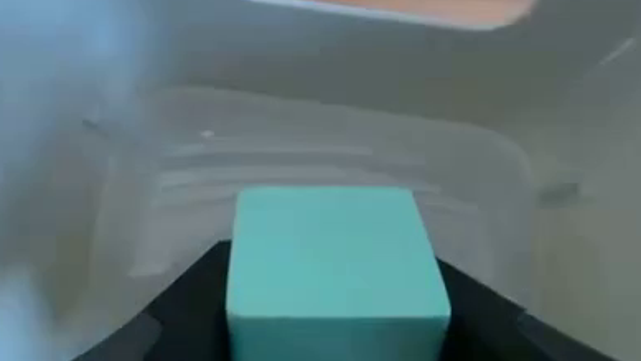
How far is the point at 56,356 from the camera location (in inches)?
5.33

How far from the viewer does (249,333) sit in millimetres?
75

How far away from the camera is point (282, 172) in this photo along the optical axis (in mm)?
152

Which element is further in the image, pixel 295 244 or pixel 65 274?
pixel 65 274

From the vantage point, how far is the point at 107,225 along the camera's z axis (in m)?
0.145

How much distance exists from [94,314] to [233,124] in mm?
65

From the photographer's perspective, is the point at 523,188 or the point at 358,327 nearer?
the point at 358,327

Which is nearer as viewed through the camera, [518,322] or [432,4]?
[518,322]

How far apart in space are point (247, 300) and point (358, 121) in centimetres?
9.3

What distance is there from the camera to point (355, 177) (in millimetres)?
155

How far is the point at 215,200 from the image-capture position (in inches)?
5.87

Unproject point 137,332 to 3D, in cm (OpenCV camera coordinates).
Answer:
(-2.4, 2.0, 6.9)

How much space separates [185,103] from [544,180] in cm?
10.5

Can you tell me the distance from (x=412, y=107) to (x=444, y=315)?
0.094 meters

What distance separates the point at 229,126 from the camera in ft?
0.500

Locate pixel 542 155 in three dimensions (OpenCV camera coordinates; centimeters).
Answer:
(6.3, -0.7, 15.9)

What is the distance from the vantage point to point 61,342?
5.36 inches
